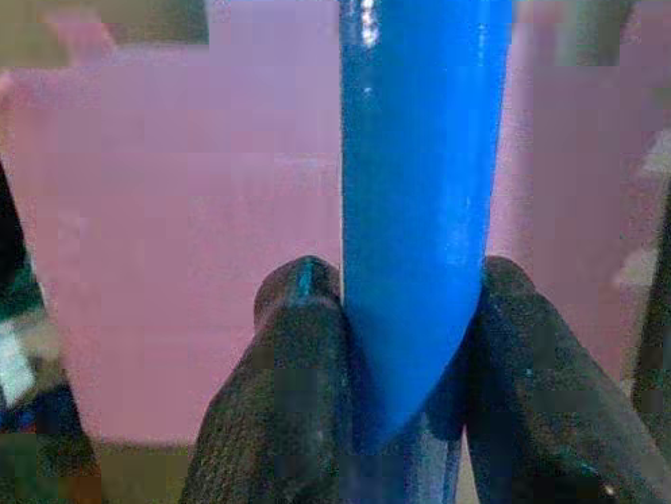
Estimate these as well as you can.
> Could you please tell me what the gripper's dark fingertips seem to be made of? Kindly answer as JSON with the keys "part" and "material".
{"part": "gripper fingertips", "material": "rubber or plastic"}
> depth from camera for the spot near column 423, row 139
65 millimetres
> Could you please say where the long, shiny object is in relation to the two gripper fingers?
Between the two fingers
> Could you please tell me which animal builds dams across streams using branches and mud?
The beaver
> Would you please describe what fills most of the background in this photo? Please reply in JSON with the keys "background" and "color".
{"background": "a large, plain, smooth surface", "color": "pink"}
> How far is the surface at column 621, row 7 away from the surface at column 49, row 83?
440 millimetres
